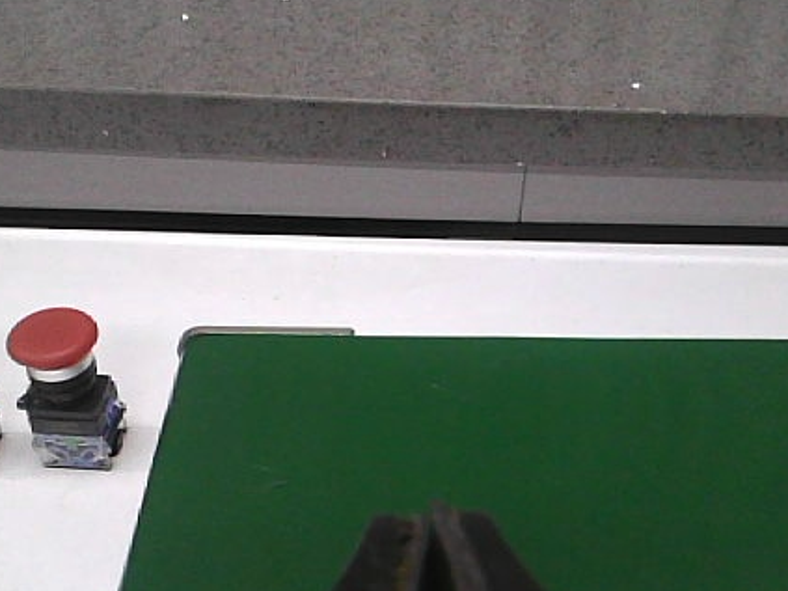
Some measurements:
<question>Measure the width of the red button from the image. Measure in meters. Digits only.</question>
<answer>0.037</answer>
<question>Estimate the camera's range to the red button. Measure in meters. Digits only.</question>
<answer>0.403</answer>
